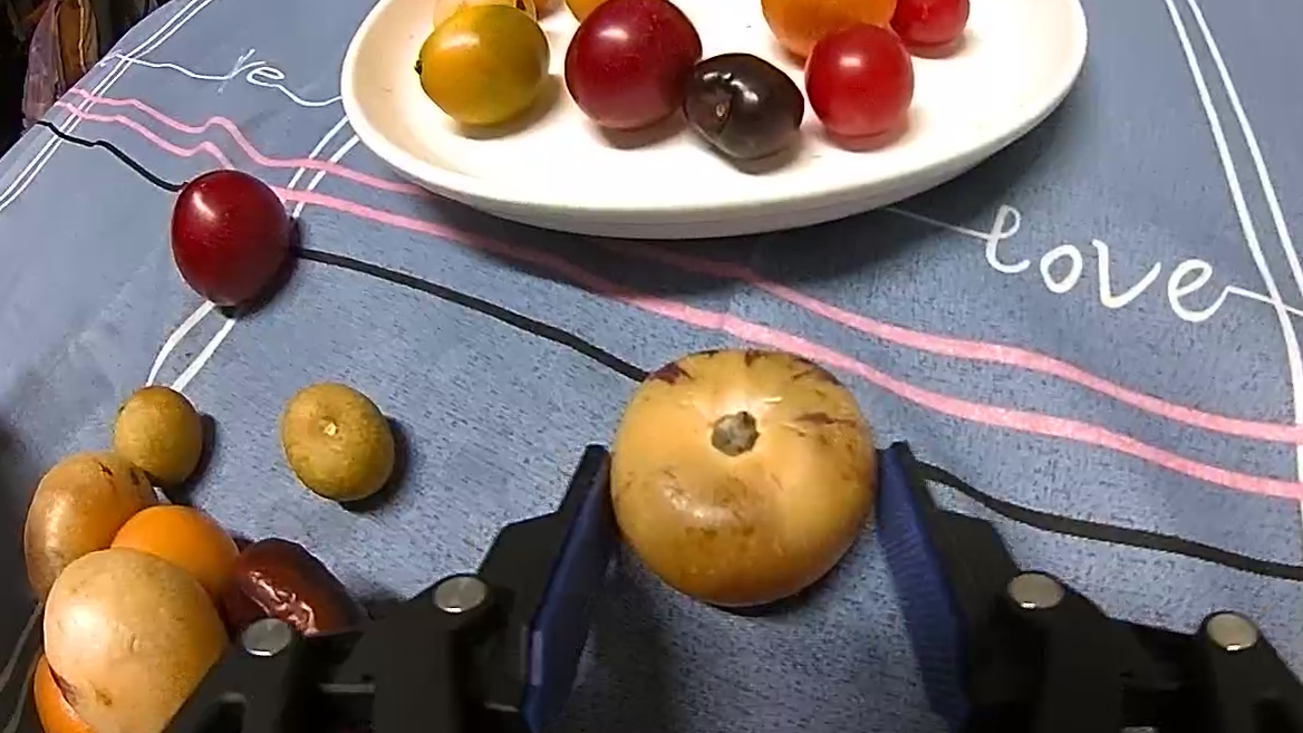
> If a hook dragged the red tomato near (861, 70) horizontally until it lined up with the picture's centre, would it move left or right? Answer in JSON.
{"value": "left"}
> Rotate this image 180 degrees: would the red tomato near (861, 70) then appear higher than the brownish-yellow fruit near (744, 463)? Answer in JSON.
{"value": "no"}
